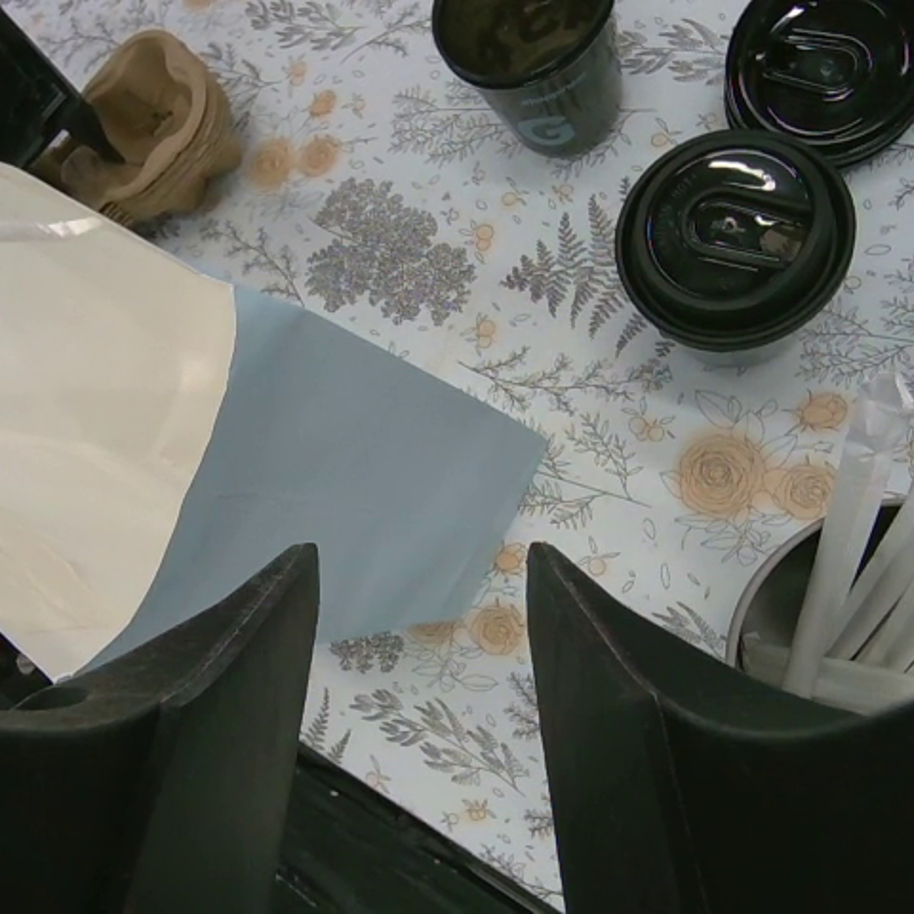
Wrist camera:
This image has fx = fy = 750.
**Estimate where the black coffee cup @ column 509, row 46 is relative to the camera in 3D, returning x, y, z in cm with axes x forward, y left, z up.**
(41.5, -4.6, 23.4)

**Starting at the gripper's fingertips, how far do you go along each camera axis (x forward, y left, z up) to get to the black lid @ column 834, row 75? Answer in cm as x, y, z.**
(19.1, -18.9, 19.9)

